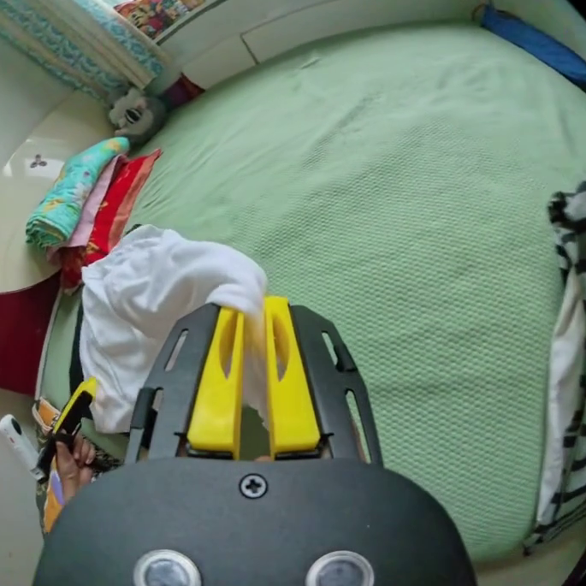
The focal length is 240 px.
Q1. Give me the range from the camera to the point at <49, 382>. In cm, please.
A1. 58.9 cm

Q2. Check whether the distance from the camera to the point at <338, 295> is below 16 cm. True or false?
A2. false

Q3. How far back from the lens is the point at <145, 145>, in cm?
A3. 108.9 cm

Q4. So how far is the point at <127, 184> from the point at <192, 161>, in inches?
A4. 14.9 in

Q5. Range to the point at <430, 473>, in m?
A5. 0.185 m

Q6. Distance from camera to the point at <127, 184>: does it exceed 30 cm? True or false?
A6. true

